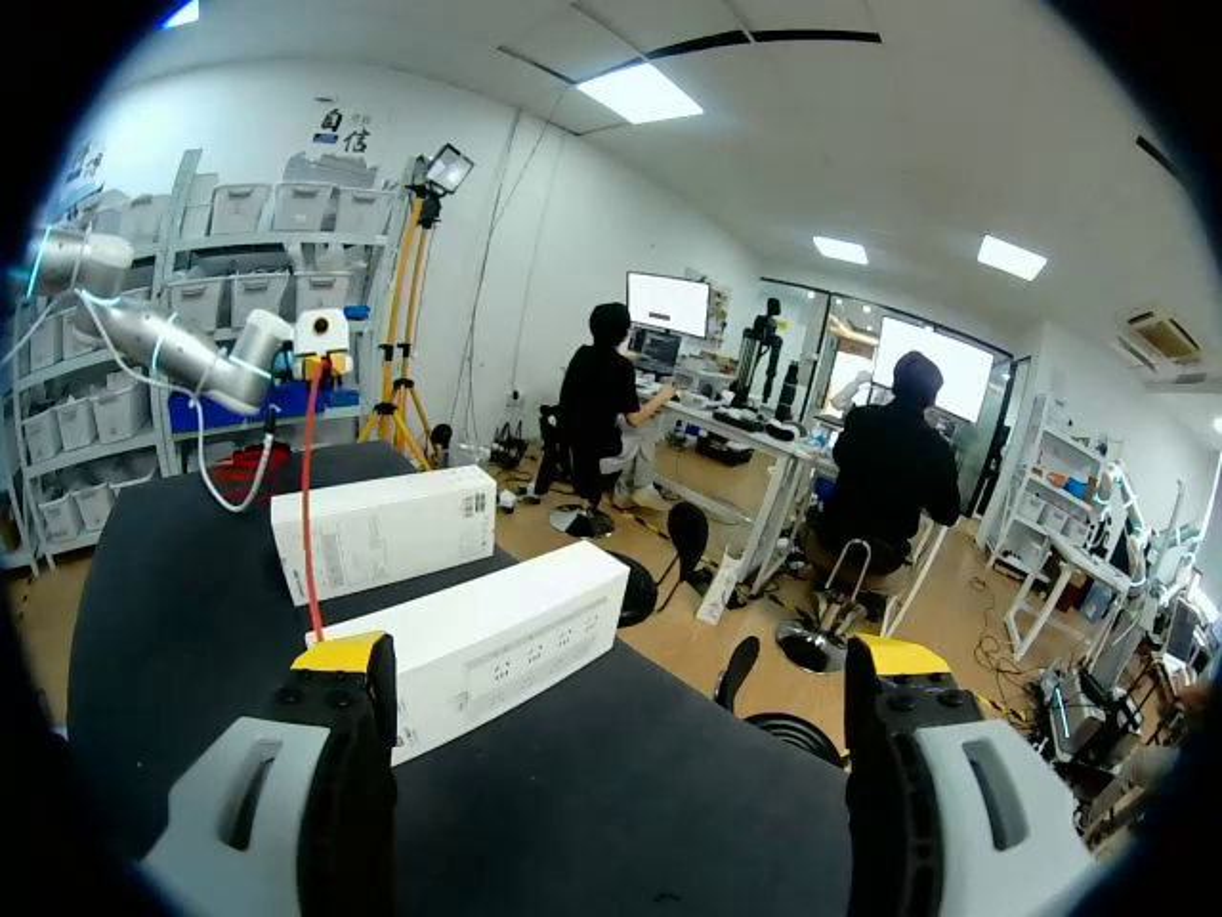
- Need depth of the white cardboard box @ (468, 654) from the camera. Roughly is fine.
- I'd say 0.24 meters.
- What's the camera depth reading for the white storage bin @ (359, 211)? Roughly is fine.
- It's roughly 1.28 meters from the lens.
